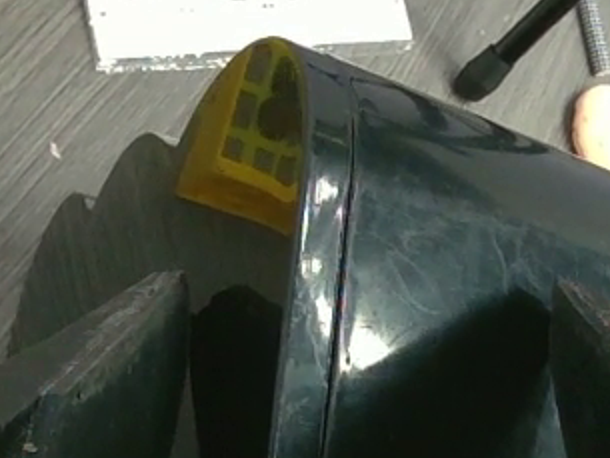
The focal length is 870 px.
<question>What depth does the camera see the surface at [425, 383] at?
A: 13.3 centimetres
B: 6.8 centimetres</question>
<answer>A</answer>
<question>The surface at [293, 49] and the surface at [21, 365]: which of them is farther from the lens?
A: the surface at [21, 365]
B: the surface at [293, 49]</question>
<answer>B</answer>
<question>Depth estimate for the surface at [411, 361], please.
A: 13.3 centimetres
B: 22.9 centimetres</question>
<answer>A</answer>
<question>Out of the surface at [541, 13] and the surface at [163, 435], which one is the farther away?
A: the surface at [163, 435]
B: the surface at [541, 13]</question>
<answer>B</answer>
<question>Quick one: depth of the surface at [581, 405]?
A: 12.0 centimetres
B: 3.7 centimetres
C: 6.7 centimetres</question>
<answer>A</answer>
<question>Distance between the surface at [425, 383] and the surface at [411, 361] please</question>
<answer>0.4 centimetres.</answer>
<question>How long would a straight line from the surface at [581, 405] to the surface at [541, 13] be?
A: 15.2 centimetres
B: 28.8 centimetres</question>
<answer>B</answer>
<question>Roughly how far is the surface at [163, 435] from the surface at [293, 49] in the actual scene?
A: 7.0 centimetres
B: 12.3 centimetres</question>
<answer>A</answer>
